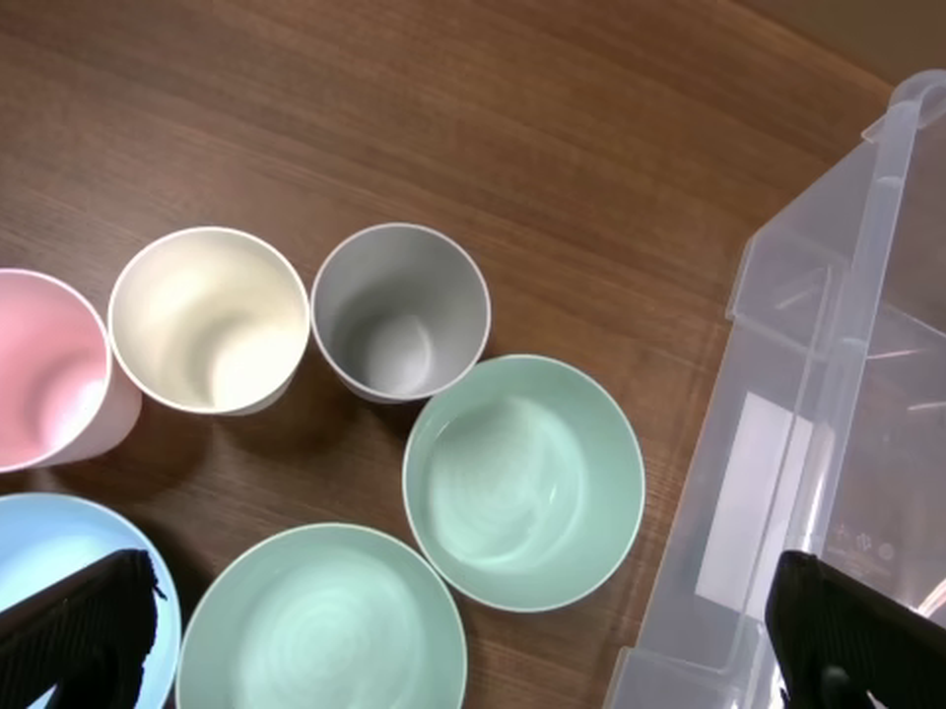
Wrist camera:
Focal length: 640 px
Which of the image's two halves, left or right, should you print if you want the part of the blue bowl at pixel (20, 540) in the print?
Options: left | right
left

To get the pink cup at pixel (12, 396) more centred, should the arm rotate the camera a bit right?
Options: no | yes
no

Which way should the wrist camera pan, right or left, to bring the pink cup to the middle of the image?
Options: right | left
left

